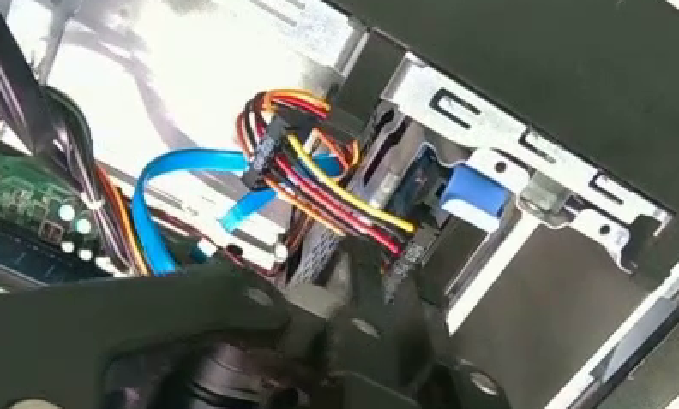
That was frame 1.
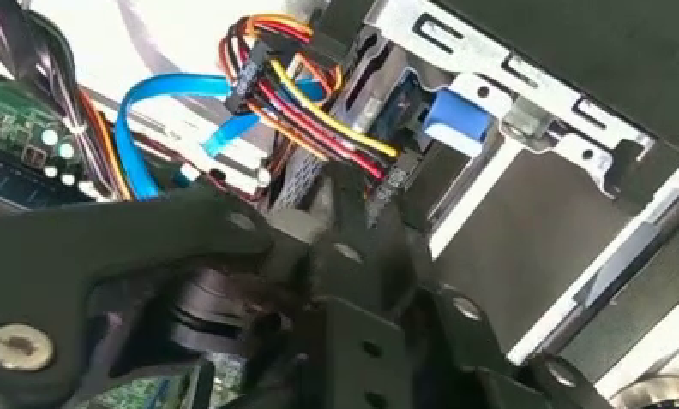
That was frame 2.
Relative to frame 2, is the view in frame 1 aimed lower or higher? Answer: higher
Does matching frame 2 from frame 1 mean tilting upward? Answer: no
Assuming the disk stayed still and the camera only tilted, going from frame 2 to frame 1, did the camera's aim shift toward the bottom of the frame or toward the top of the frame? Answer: toward the top of the frame
